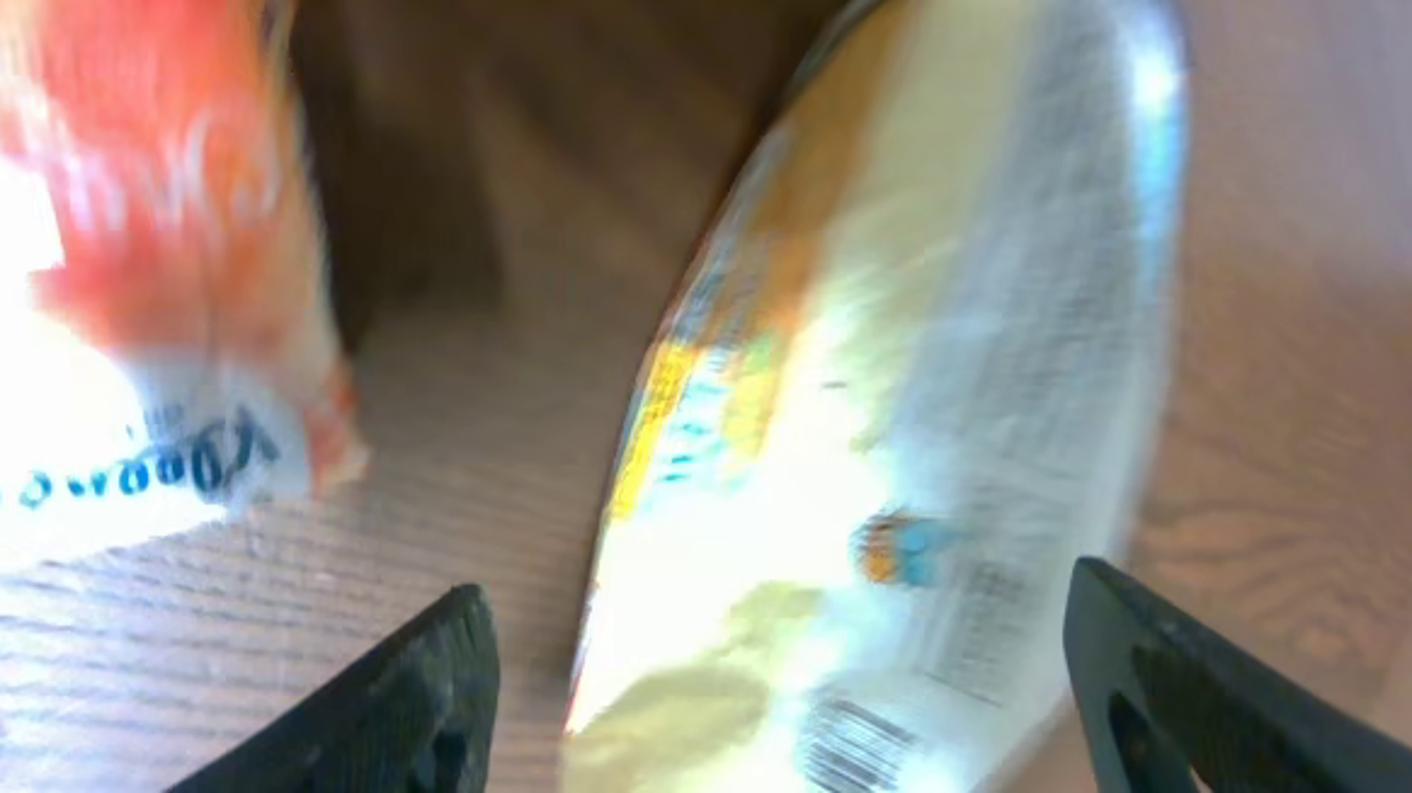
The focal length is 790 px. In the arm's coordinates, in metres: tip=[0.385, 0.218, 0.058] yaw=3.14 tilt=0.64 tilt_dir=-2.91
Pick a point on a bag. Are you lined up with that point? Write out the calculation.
Bag: at (173, 396)
Going straight down, the gripper lands at: (553, 455)
Gap right in the image ≈ -0.052 m
Gap up in the image ≈ 0.032 m
Image right, in the arm's axes = (cos(yaw), sin(yaw)) = (cos(3.14), sin(3.14)) = (-1.000, 0.002)
Image up, in the arm's axes = (-sin(yaw), cos(yaw)) = (-0.002, -1.000)
Move = gap right × image right + gap up × image up = -0.052 × (-1.000, 0.002) + 0.032 × (-0.002, -1.000) = (0.052, -0.032) m
New position = tip + move = (0.385, 0.218) + (0.052, -0.032) = (0.437, 0.186) m
Distance to move = √(0.052² + (-0.032)²) = 0.061 m
Lined up (within 0.02 m)? 0.061 ≥ 0.02, so no
